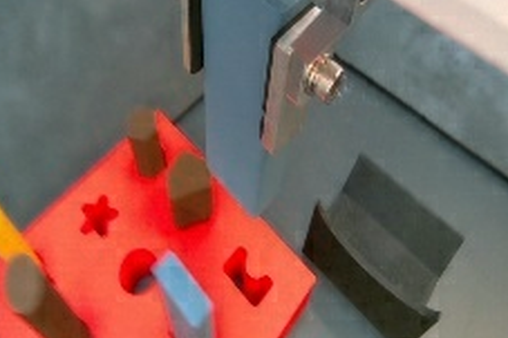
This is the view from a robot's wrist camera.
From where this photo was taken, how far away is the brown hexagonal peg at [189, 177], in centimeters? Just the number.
31.5

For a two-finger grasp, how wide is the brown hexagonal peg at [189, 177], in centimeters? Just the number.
3.8

